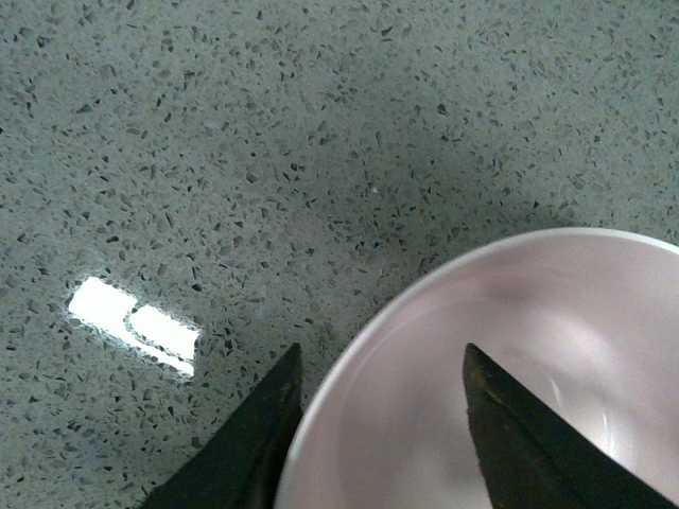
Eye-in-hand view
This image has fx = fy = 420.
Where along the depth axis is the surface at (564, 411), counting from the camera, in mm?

122 millimetres

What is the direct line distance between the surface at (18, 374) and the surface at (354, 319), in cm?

9 centimetres

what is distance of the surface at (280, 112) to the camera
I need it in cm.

12 centimetres

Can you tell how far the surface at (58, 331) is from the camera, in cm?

11 centimetres

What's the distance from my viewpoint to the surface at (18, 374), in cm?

10 centimetres

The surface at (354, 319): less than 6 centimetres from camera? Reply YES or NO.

NO

